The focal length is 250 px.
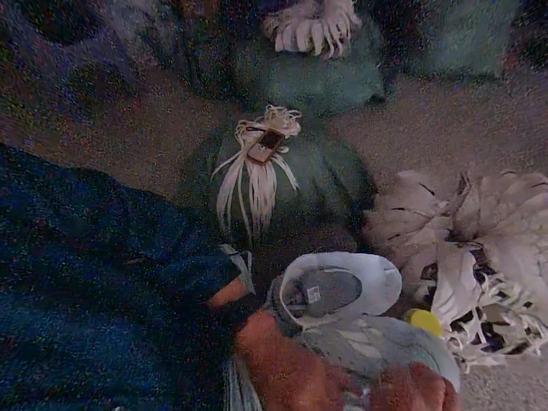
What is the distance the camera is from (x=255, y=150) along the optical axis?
2.256 ft

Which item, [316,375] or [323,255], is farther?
[323,255]

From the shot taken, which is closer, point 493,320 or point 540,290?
point 540,290

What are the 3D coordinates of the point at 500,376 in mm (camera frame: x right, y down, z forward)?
(672, 510, 744)

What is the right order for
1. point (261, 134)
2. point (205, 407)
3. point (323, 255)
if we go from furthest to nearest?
1. point (261, 134)
2. point (323, 255)
3. point (205, 407)

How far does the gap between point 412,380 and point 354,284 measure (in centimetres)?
17.5

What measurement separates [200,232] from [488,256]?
64.2 centimetres

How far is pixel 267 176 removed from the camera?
2.232ft

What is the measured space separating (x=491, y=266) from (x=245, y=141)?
2.119ft

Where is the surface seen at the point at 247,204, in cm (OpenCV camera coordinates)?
(-7.1, -0.2, 67.6)

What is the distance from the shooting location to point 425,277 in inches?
20.44

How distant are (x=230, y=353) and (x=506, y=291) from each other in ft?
1.840

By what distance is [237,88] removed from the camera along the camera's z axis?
2.367 ft

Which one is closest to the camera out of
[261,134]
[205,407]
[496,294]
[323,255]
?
[205,407]

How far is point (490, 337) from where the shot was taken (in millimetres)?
577

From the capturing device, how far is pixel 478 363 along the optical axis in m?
0.710

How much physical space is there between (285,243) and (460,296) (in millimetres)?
376

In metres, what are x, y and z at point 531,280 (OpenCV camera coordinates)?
(0.510, 0.149, 0.496)

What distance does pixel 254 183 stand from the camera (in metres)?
0.680

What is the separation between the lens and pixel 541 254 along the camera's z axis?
0.511 m

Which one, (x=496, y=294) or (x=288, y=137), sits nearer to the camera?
(x=496, y=294)

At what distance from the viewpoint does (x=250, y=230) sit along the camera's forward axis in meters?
0.655

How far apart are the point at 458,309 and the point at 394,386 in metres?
0.284
